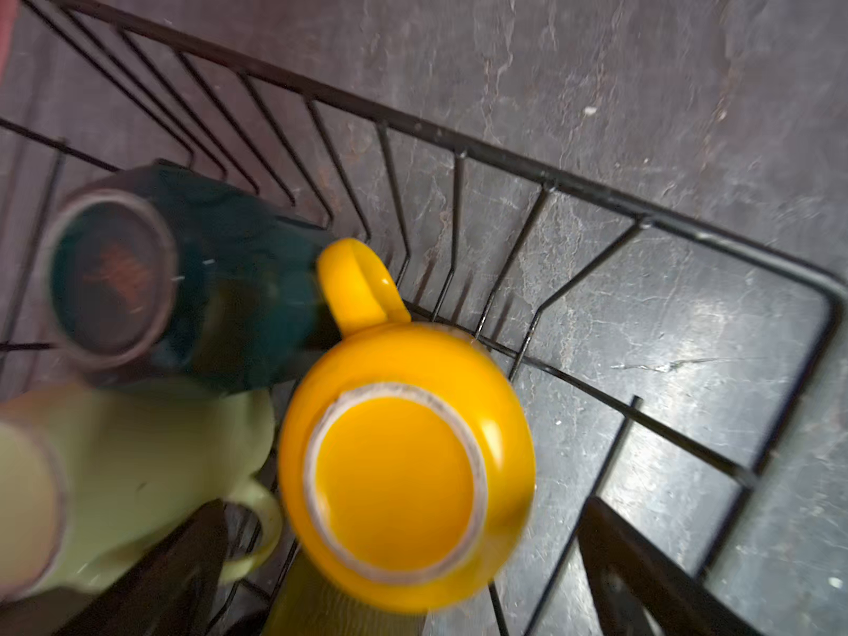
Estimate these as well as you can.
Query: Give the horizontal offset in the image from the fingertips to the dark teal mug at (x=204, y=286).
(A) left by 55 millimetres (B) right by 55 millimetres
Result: A
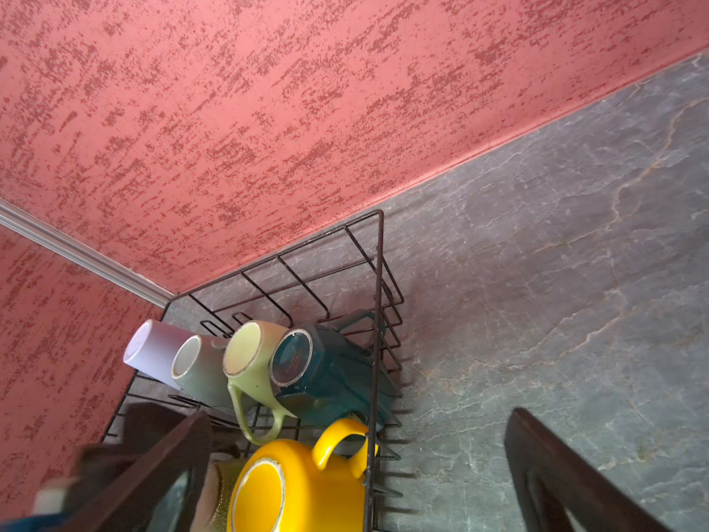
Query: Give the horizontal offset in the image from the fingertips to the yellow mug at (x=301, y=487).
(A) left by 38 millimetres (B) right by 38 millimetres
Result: A
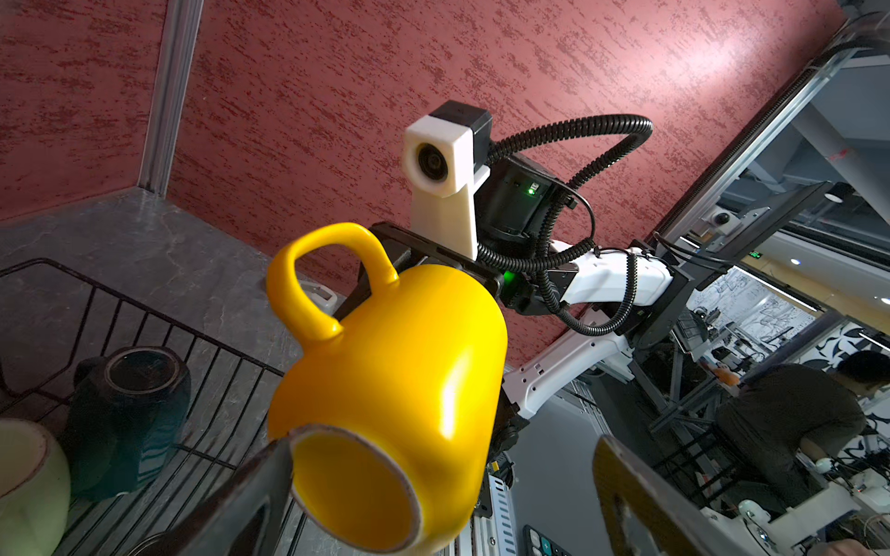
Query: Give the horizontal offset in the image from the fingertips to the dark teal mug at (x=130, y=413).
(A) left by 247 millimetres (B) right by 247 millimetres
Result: A
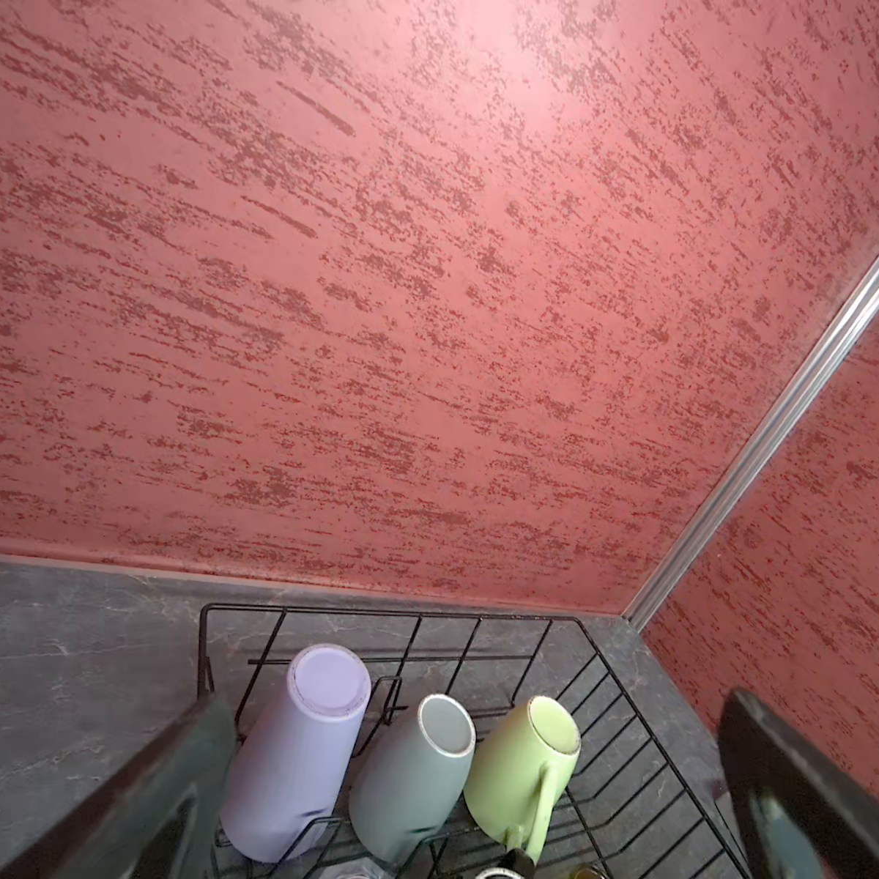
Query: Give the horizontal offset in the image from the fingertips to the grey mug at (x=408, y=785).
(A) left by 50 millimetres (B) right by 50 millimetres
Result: A
